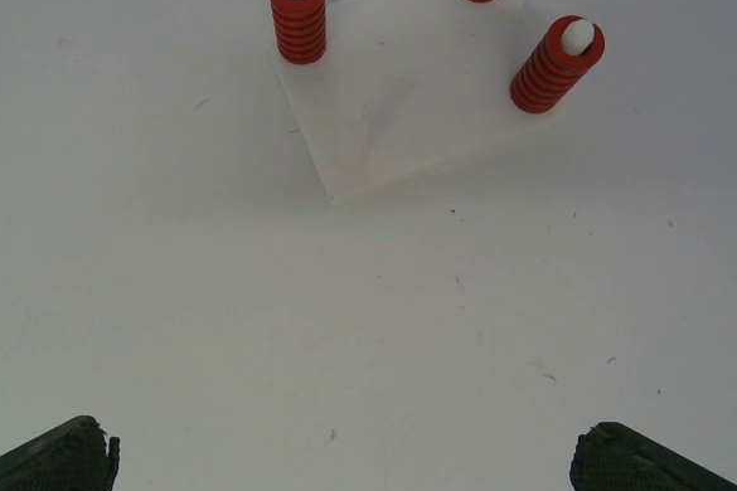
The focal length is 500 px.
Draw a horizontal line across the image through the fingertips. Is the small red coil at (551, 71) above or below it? In the image, the small red coil at (551, 71) is above the fingertips.
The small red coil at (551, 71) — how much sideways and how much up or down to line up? 113 millimetres right and 56 millimetres up, roughly.
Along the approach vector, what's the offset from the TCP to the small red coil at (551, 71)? About 209 millimetres.
